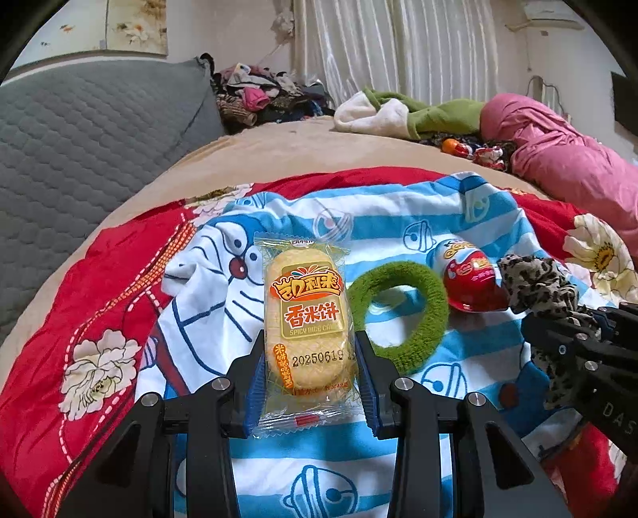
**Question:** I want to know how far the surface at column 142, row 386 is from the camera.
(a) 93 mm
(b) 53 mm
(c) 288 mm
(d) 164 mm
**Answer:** a

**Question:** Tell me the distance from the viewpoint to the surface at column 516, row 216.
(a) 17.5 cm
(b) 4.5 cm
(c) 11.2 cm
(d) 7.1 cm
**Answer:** a

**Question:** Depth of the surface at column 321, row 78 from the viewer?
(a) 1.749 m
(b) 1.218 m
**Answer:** a

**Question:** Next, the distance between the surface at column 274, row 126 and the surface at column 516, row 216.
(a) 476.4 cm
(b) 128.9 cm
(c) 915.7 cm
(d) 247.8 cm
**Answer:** b

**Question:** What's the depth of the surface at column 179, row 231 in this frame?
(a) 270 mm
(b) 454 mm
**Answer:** a

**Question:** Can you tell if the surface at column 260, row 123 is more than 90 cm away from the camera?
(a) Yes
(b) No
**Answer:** a

